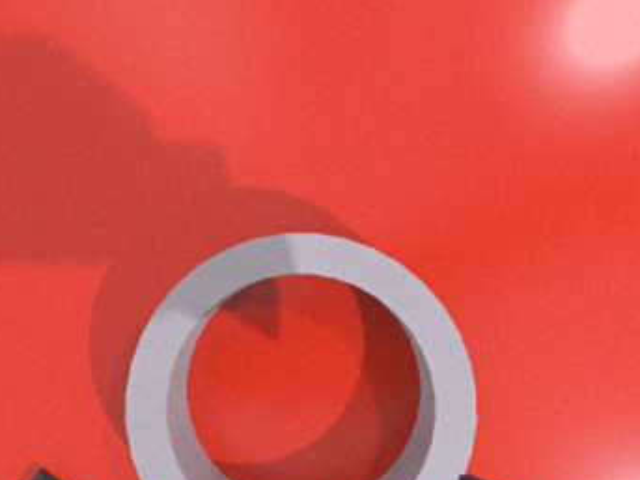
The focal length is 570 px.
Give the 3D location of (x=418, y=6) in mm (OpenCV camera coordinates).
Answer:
(32, -76, 187)

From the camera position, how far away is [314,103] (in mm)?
186

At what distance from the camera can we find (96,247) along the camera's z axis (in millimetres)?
185

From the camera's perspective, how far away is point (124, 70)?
0.611 ft

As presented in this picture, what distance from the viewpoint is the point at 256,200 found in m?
0.18

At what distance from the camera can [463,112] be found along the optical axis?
18.6 cm

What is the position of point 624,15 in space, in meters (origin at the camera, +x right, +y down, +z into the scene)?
(0.099, -0.073, 0.186)

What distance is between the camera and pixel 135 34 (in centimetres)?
18.6

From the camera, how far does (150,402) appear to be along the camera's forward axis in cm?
15.9

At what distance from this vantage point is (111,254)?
18.4 cm

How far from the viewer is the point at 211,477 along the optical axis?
175 mm
